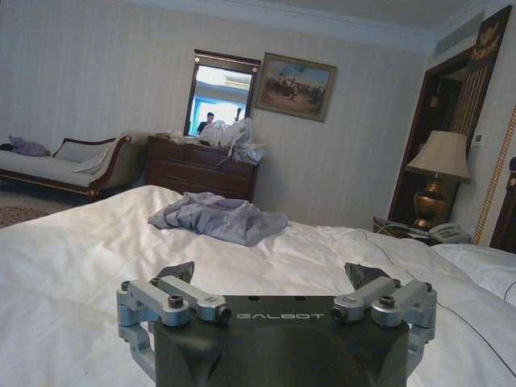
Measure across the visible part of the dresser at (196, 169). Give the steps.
Physical size ≈ 112.9 cm
Edge pixels: (146, 161), (254, 180)
Size in the image = √((254 - 146)² + (180 - 161)²) = 110 px
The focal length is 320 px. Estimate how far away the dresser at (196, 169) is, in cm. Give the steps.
Depth = focal length × physical size / size in the image = 320 × 112.9 / 110 = 328.4 cm
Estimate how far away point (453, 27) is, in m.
2.964
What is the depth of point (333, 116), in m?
3.555
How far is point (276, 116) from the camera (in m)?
3.599
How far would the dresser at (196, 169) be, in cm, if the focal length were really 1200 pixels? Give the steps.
Depth = focal length × physical size / size in the image = 1200 × 112.9 / 110 = 1231.6 cm
